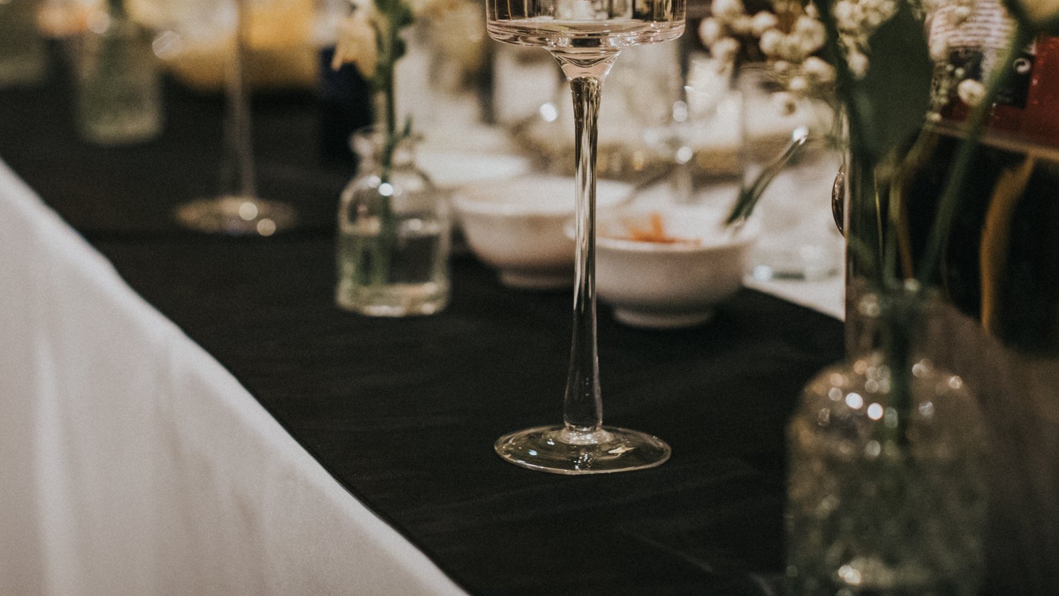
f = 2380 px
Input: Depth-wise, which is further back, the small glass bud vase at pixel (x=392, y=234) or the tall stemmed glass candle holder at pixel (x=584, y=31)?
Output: small glass bud vase
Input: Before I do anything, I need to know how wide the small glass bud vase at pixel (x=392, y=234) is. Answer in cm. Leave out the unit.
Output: 6.5
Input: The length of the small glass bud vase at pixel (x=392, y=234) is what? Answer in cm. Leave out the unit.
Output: 10.8
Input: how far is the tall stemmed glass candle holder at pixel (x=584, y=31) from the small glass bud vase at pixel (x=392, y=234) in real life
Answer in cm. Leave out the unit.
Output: 35.7
